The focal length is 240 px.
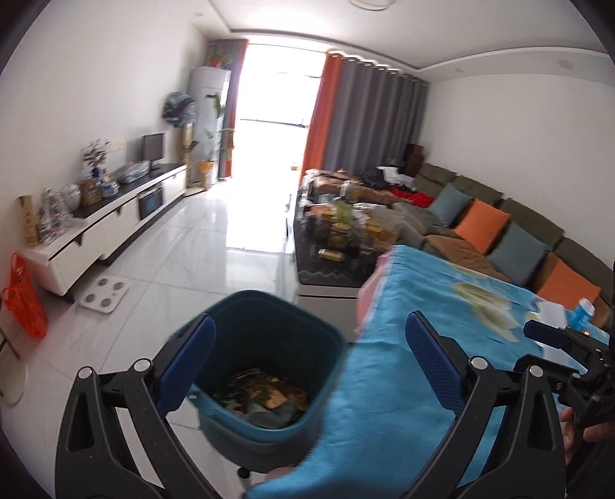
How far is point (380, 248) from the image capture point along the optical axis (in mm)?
1086

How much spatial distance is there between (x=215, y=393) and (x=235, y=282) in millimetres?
1184

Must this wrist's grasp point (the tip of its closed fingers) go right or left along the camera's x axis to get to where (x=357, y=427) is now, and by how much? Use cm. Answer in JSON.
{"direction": "right", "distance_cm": 3.9}

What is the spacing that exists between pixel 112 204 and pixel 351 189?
1.86 m

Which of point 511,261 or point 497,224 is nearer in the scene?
point 511,261

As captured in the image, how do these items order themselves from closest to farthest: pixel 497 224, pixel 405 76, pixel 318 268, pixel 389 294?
pixel 389 294, pixel 318 268, pixel 497 224, pixel 405 76

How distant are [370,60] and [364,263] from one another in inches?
142.05

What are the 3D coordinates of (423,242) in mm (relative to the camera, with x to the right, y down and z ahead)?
(928, -46, 1769)

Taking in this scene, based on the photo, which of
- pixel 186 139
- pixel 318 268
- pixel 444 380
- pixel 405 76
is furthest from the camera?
pixel 405 76

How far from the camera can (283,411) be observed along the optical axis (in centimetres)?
30.4

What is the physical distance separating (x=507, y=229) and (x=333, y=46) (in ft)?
10.91

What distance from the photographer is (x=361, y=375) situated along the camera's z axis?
0.20 meters

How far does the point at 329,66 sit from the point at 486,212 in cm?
307.1

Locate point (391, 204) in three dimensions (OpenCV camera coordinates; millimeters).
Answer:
(873, -469, 2407)

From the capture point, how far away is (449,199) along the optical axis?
6.849 feet

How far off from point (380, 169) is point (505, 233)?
6.274ft

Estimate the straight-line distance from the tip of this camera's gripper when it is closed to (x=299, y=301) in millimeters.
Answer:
778

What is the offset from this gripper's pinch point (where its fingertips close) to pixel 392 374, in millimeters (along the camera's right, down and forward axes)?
(83, 92, 71)

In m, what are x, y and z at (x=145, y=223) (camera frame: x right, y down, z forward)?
(-1.495, -0.219, 1.759)

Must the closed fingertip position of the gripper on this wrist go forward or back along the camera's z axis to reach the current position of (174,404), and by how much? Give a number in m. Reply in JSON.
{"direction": "back", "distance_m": 0.071}

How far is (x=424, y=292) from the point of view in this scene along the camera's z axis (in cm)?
34.5

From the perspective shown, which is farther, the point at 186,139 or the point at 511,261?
the point at 186,139

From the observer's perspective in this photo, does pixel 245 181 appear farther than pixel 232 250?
Yes

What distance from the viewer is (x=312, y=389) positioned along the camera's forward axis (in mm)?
354

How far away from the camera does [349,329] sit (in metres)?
1.01

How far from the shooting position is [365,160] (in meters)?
3.63

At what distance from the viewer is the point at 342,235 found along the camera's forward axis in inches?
44.50
